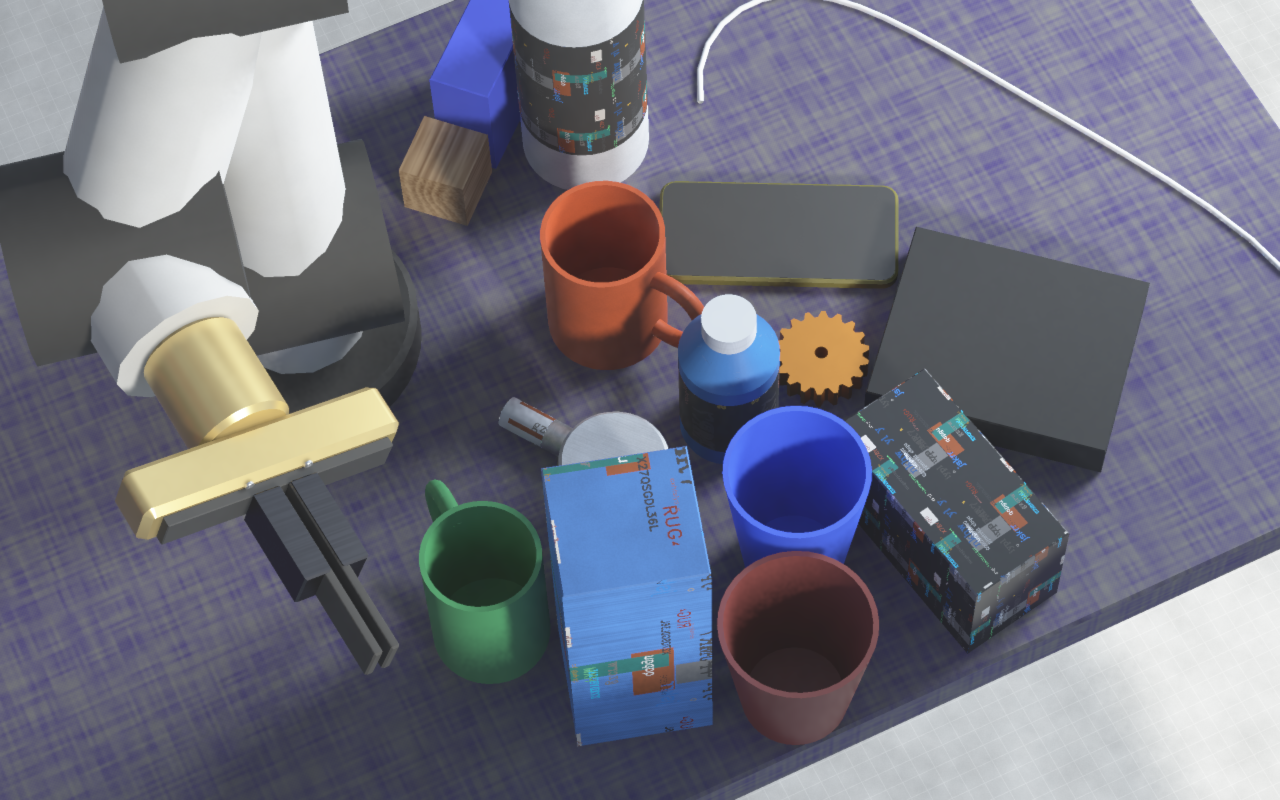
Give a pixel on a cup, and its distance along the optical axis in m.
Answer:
(796, 483), 1.788 m

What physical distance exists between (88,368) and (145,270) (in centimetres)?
28.7

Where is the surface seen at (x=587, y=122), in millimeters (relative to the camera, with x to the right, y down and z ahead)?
(-30, -160, 1860)

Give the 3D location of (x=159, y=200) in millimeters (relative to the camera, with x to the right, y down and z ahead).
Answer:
(-238, -99, 1597)

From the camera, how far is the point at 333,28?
10.309 ft

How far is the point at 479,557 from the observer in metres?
1.775

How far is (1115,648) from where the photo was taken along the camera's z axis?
280.9cm

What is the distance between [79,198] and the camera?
5.265ft

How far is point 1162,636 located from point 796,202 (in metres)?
1.026

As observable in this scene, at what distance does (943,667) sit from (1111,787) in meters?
1.019

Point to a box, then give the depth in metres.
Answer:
(479, 76), 1.874 metres

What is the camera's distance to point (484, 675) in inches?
69.44

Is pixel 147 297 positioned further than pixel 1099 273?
No

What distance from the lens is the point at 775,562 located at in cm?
170.5

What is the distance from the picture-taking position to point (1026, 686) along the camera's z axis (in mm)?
2793

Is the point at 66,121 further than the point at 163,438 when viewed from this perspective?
Yes

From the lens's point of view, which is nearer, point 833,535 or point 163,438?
point 833,535

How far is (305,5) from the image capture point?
154.5 centimetres

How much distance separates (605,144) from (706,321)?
0.604 feet
